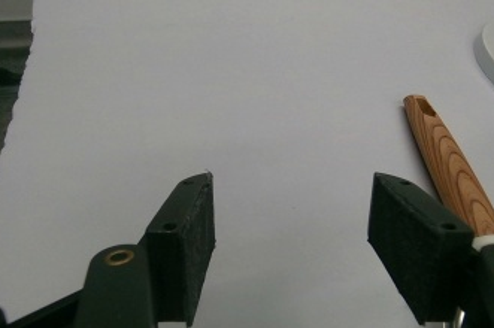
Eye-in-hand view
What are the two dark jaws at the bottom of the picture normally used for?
Gripping and picking things up
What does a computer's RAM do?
Holds data temporarily while programs run
Hey, how wide's the wooden handle at column 454, row 167? Answer in centimetres. Roughly is fine.
Just about 2 centimetres.
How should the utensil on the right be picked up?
Grasp it by its wooden handle
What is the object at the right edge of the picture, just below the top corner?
It is a white, rounded object that is only partly in view.
